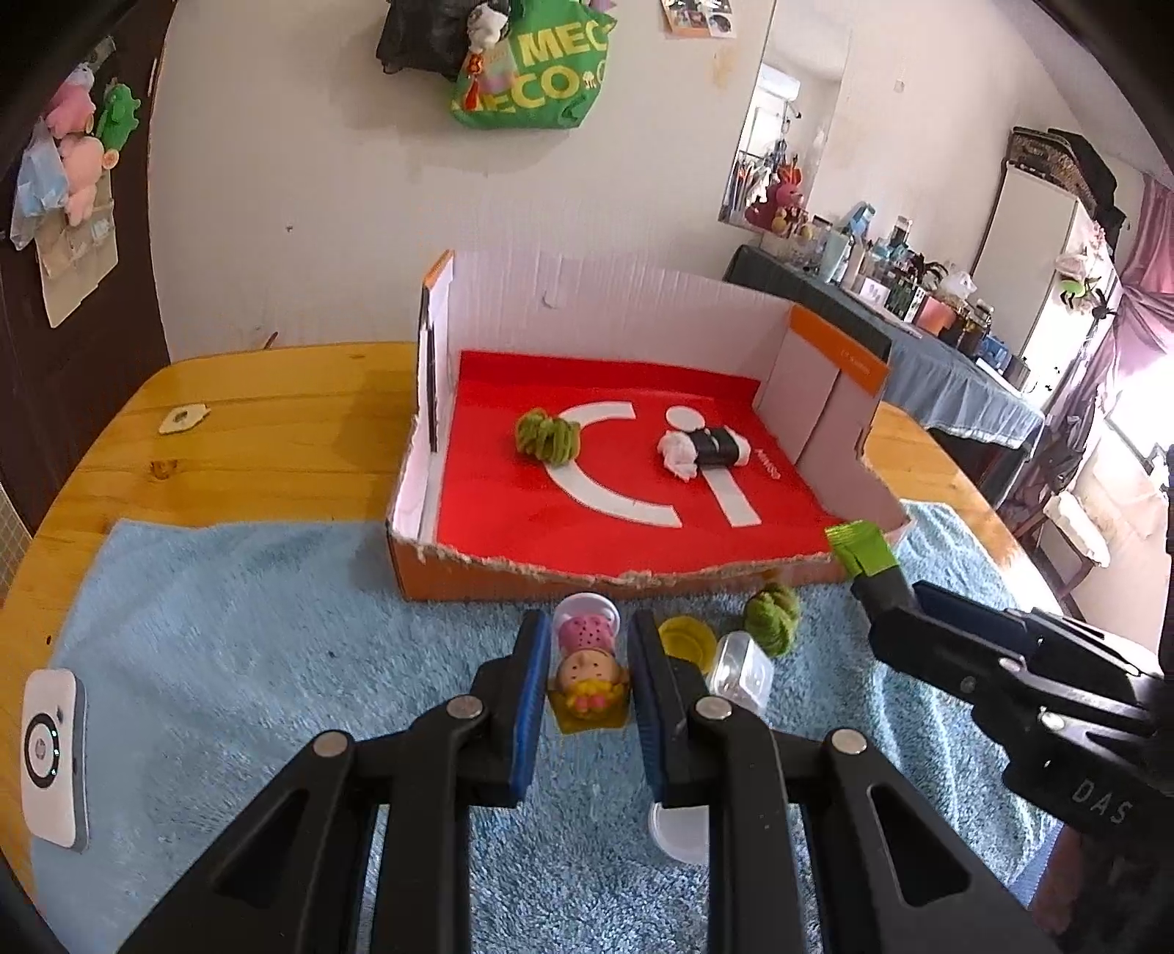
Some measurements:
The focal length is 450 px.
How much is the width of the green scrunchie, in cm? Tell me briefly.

About 4.2 centimetres across.

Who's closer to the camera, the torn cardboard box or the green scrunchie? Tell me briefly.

Looks like the green scrunchie.

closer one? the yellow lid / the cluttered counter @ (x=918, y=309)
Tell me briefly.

Looks like the yellow lid.

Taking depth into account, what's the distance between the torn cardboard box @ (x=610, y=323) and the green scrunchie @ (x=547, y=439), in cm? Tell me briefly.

12.0 centimetres or so.

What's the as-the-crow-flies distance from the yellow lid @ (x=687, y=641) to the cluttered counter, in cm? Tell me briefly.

Just about 149.0 centimetres.

